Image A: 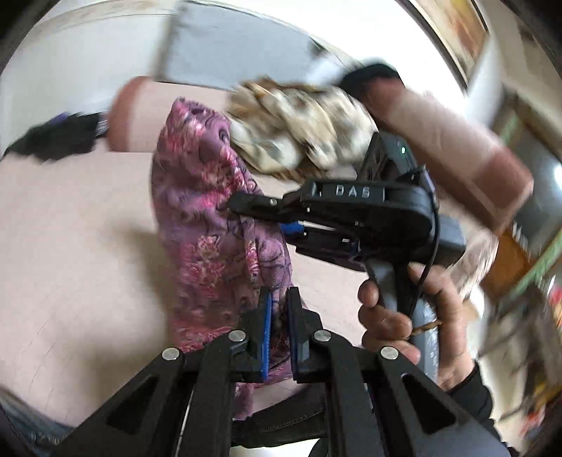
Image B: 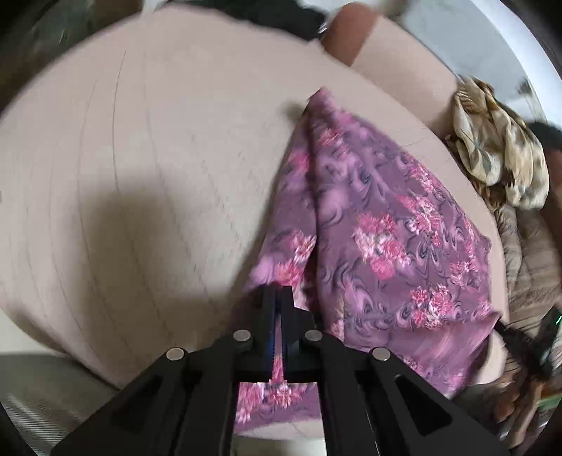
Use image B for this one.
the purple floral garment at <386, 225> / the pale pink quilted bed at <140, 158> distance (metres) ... 0.226
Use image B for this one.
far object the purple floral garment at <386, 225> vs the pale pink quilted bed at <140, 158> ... purple floral garment
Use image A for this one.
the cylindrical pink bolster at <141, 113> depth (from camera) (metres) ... 0.524
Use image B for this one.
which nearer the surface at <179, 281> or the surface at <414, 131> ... surface at <179, 281>
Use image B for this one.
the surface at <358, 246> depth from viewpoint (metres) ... 0.161
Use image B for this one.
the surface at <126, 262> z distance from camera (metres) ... 0.120
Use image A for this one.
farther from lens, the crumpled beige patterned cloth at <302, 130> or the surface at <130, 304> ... crumpled beige patterned cloth at <302, 130>
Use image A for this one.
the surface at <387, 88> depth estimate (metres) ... 0.748
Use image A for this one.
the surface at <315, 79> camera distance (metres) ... 0.923
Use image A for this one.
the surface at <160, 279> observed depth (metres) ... 0.335
